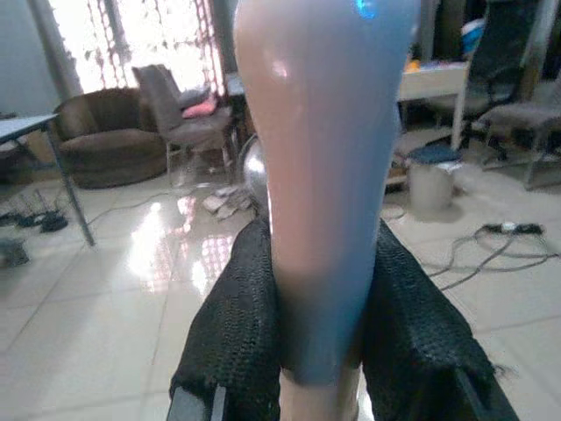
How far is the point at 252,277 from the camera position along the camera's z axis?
0.066 meters

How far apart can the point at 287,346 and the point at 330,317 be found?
0.014 meters

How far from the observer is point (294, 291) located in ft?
0.218

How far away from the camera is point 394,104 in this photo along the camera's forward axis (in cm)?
6.1

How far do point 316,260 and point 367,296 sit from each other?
16 millimetres

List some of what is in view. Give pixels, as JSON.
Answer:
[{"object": "broom handle", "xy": [321, 167]}]

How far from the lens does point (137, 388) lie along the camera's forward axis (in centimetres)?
97.3

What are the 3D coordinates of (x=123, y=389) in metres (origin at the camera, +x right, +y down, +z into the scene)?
(-0.439, 0.484, 0.973)

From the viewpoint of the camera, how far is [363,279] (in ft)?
0.216

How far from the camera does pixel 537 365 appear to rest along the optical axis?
3.093ft

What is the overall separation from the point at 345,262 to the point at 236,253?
24 millimetres

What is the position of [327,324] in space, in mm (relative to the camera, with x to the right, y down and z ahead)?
(8, 21, 68)

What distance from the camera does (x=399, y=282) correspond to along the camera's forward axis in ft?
0.228

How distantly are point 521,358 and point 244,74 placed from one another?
3.891 ft

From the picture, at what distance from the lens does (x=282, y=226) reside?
0.062 meters
